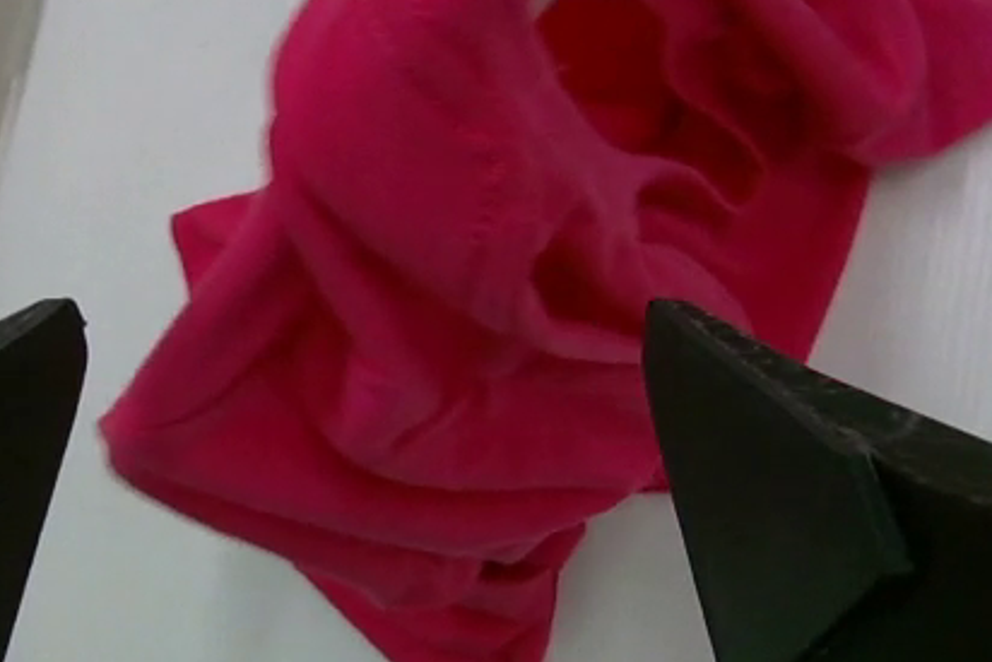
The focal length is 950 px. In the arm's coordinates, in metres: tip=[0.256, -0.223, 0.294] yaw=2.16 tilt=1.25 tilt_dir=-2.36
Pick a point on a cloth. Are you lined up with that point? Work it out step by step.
Cloth: at (388, 395)
Going straight down, the gripper lands at: (495, 364)
Gap right in the picture: about -0.017 m
Gap up in the picture: about -0.007 m
Picture right, in the arm's axes = (cos(yaw), sin(yaw)) = (cos(2.16), sin(2.16)) = (-0.556, 0.831)
Picture up, in the arm's axes = (-sin(yaw), cos(yaw)) = (-0.831, -0.556)
Move = gap right * picture right + gap up * picture up = -0.017 * (-0.556, 0.831) + (-0.007) * (-0.831, -0.556) = (0.015, -0.010) m
Goal = tip + move = (0.256, -0.223) + (0.015, -0.010) = (0.271, -0.233) m
Length of the move = sqrt(0.015^2 + (-0.010)^2) = 0.018 m
Lined up (within 0.02 m)? 0.018 < 0.02, so yes
